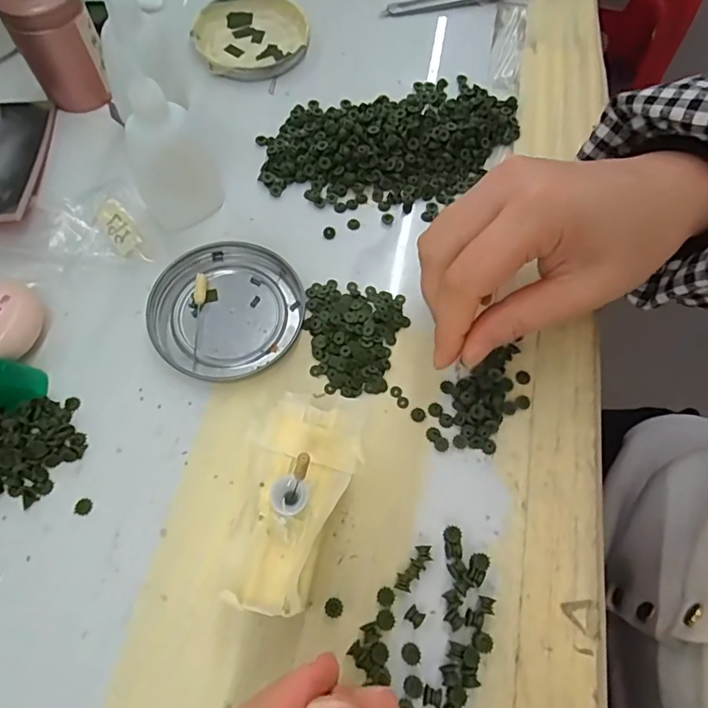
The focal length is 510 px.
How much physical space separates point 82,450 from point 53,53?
22.9 centimetres

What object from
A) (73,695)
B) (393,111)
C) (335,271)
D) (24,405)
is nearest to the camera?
(73,695)

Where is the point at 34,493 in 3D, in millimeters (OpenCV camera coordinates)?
(-146, 63, 232)

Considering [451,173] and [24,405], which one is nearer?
[24,405]

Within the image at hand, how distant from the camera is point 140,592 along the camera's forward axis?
0.220m

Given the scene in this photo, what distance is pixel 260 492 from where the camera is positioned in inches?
8.18

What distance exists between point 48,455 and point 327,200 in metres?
0.199

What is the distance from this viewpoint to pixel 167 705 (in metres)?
0.205

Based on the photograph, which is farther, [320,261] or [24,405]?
[320,261]

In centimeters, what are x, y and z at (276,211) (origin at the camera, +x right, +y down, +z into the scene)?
(-4.6, -8.4, 30.0)

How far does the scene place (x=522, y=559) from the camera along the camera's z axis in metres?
0.232

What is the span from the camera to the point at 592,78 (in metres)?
0.356

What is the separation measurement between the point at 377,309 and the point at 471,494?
10.5cm

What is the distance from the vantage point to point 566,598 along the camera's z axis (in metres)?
0.227

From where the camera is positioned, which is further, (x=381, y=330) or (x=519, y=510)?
(x=381, y=330)

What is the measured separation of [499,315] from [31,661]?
0.242m

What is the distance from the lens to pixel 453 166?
313 mm

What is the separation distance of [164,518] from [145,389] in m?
0.064

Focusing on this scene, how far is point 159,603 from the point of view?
219 mm

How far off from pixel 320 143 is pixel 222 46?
123 mm

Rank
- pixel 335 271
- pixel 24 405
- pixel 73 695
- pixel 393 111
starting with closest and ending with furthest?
pixel 73 695, pixel 24 405, pixel 335 271, pixel 393 111

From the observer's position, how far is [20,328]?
0.247m

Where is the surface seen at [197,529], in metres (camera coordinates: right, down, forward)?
(-0.071, 0.079, 0.230)
